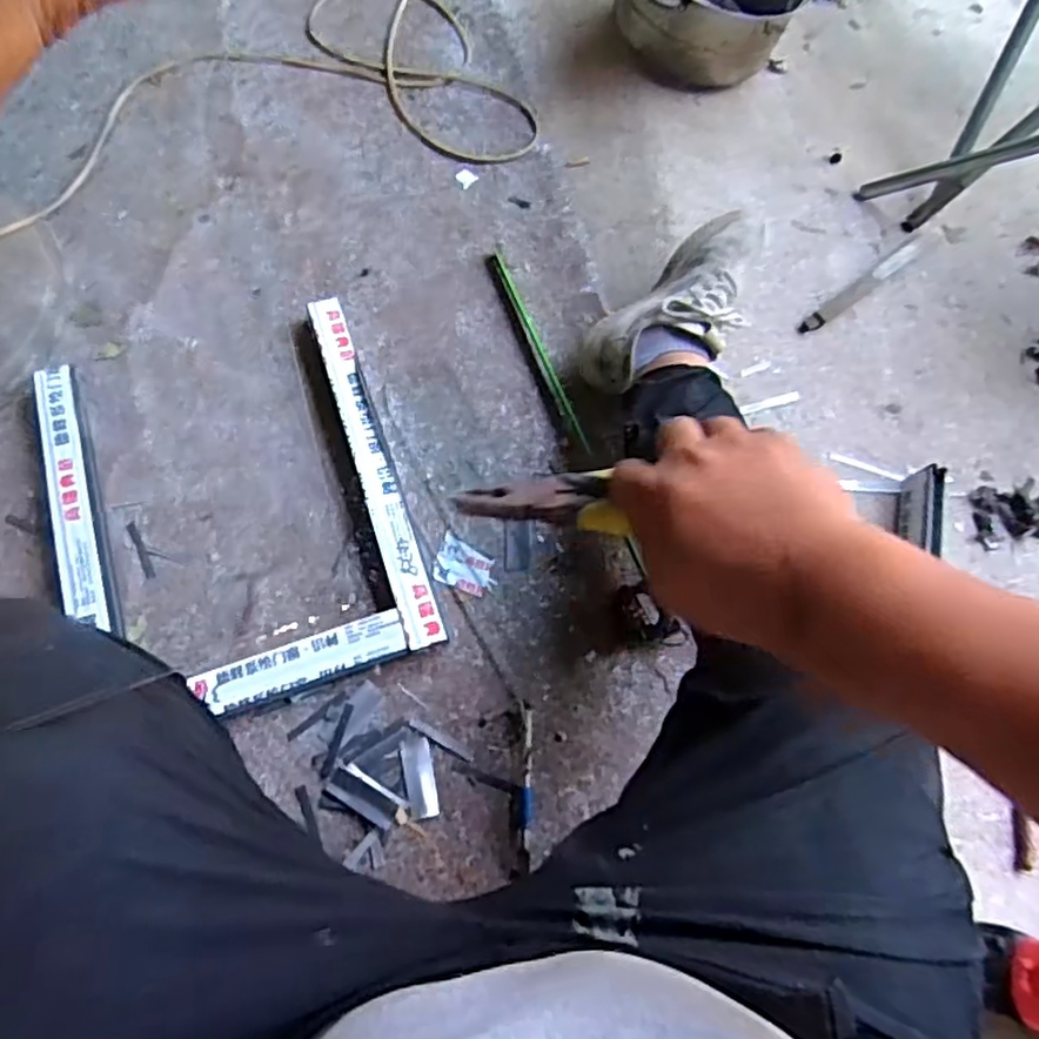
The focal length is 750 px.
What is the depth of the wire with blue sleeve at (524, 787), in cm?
80.2
